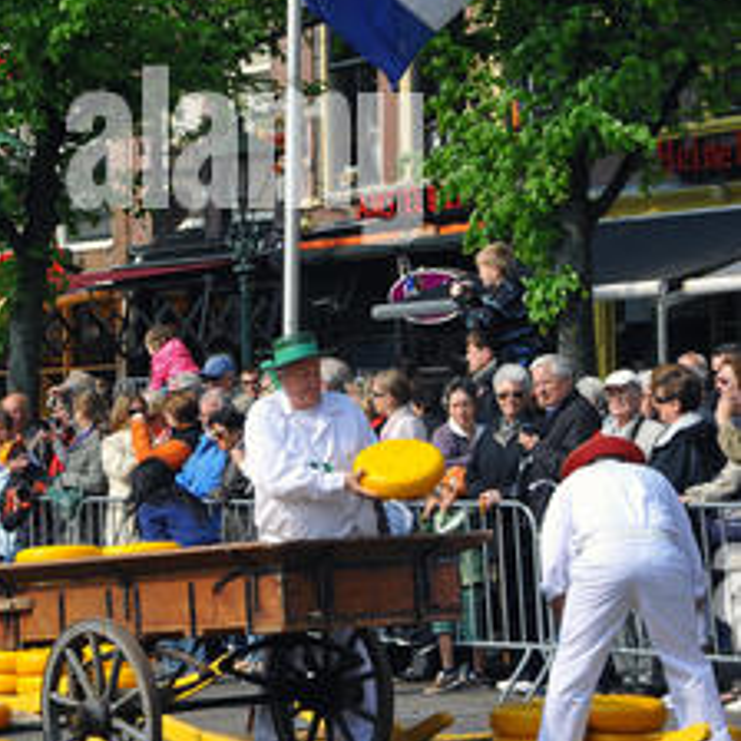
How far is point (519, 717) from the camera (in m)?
10.63
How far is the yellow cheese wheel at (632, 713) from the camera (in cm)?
1038.3
